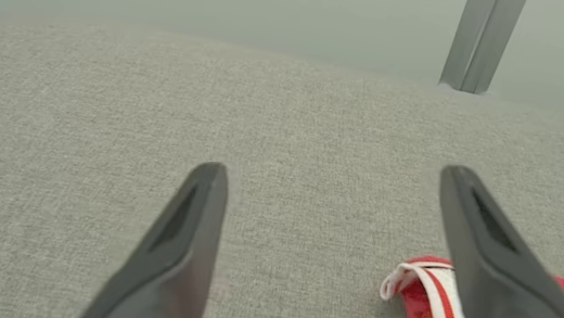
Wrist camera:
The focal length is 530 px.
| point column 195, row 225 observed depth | 0.09m. |
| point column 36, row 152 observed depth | 0.30m. |
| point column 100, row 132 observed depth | 0.32m. |
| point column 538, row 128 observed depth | 0.41m. |
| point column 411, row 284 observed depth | 0.22m. |
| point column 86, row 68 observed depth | 0.38m. |
